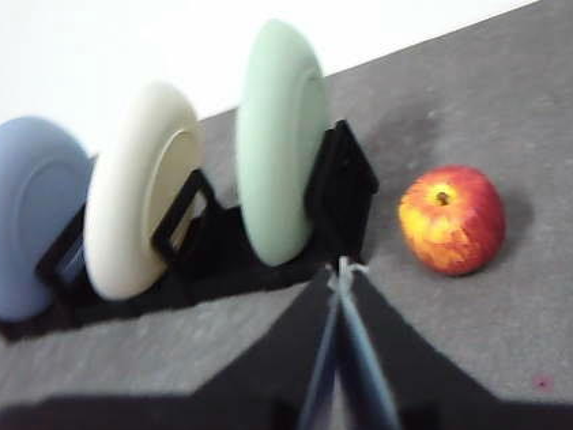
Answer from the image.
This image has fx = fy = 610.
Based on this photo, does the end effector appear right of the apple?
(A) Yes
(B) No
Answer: (B)
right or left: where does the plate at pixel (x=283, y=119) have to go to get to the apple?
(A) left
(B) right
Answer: (B)
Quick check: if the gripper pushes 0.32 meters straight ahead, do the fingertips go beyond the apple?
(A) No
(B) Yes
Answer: (B)
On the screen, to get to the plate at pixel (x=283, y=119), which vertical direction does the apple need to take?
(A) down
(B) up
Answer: (B)
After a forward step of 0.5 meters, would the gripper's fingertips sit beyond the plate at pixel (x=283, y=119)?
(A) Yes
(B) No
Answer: (A)
